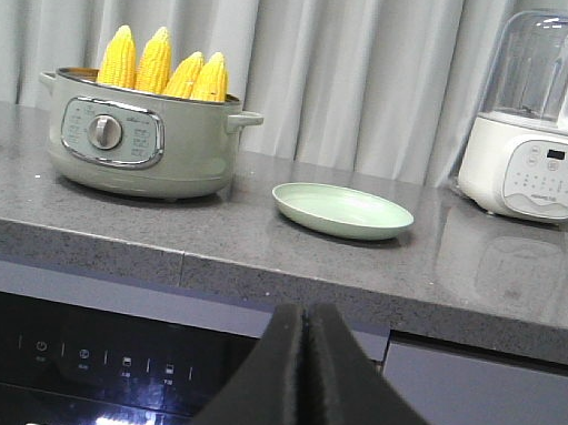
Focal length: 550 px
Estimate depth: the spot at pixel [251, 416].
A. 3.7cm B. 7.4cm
B. 7.4cm
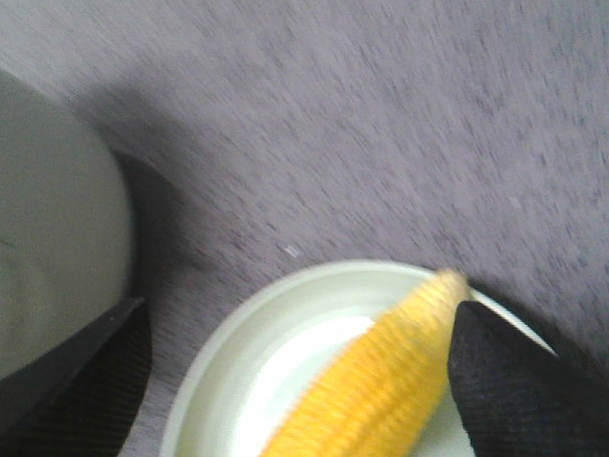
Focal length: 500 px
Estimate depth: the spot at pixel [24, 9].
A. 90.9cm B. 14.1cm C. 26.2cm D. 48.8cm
D. 48.8cm
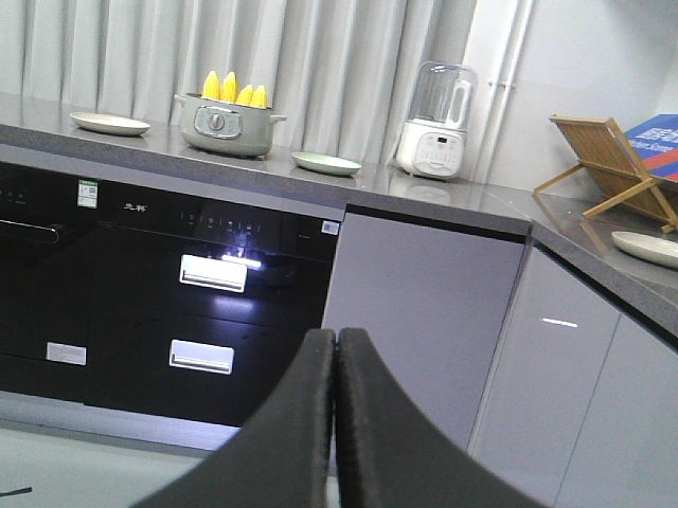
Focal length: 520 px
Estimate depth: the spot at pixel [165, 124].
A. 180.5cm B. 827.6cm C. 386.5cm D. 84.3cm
A. 180.5cm
